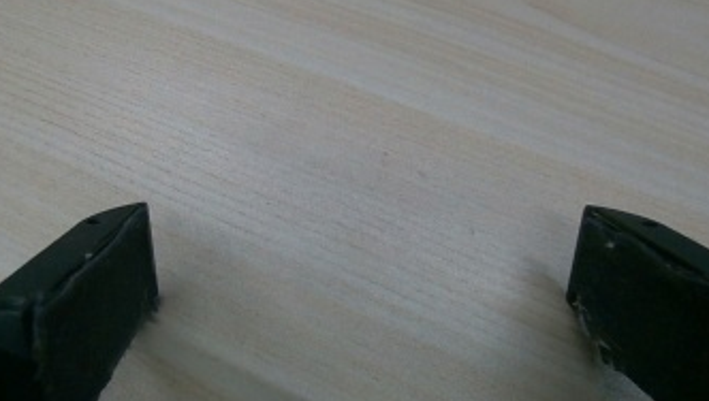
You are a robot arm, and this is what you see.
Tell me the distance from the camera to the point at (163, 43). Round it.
13 cm
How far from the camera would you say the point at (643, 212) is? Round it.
12 cm
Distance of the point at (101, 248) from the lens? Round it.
7 cm
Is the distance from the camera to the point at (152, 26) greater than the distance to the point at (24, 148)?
yep
